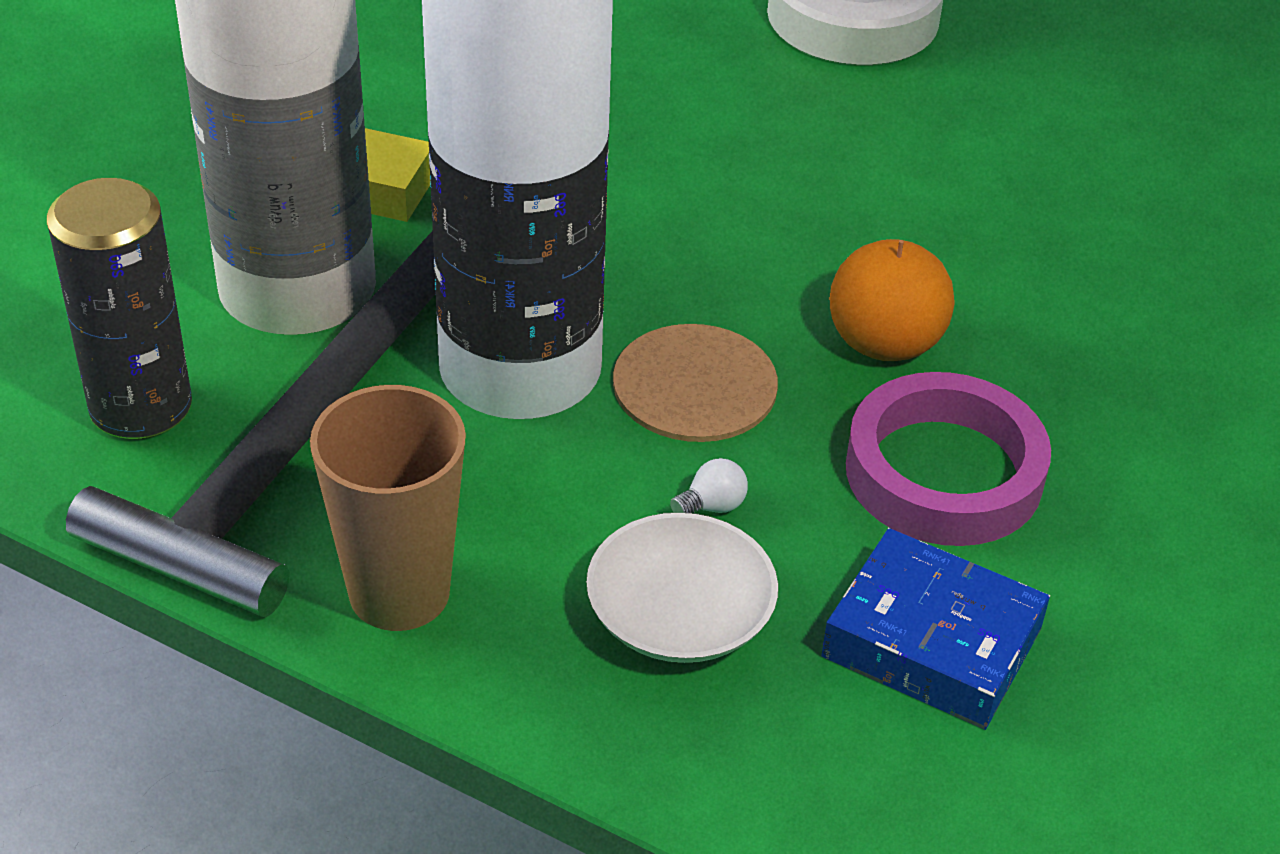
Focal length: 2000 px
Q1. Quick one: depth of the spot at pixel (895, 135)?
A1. 1244 mm

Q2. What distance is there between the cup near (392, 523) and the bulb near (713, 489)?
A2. 182 mm

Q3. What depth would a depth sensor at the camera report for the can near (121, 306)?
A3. 964 mm

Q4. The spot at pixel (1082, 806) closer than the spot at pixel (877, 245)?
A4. yes

